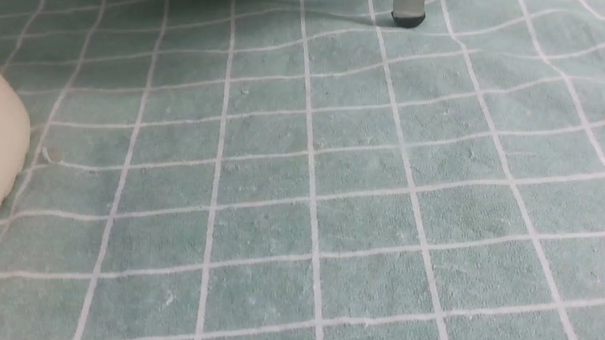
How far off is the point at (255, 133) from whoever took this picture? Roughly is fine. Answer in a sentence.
From the lens, the point at (255, 133) is about 16 in away.

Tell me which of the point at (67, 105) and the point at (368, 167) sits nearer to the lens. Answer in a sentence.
Looking at the point at (67, 105) and the point at (368, 167), the camera sits closer to the point at (368, 167).

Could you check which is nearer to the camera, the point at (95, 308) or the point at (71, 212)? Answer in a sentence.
Of the two, the point at (95, 308) and the point at (71, 212), the one nearest the camera is the point at (95, 308).

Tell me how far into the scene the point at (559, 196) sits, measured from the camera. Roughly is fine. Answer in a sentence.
Looking through the camera, the point at (559, 196) is about 13 in away.

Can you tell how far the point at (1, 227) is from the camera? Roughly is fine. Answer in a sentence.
The range from the camera to the point at (1, 227) is 14 in.

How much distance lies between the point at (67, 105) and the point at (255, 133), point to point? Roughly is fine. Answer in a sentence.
Measured point to point, the point at (67, 105) and the point at (255, 133) are 5 in apart.

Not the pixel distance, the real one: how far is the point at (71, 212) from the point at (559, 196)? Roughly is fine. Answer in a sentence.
In the real scene, the point at (71, 212) and the point at (559, 196) are separated by 9 in, point to point.

